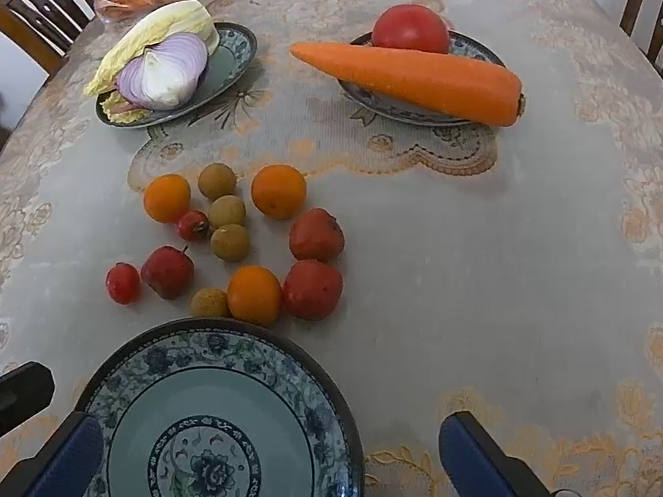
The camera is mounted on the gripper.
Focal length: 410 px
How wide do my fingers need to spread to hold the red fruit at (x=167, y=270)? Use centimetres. Approximately 3.1 cm.
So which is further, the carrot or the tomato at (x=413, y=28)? The tomato.
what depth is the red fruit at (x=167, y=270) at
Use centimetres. Approximately 24.3 cm.
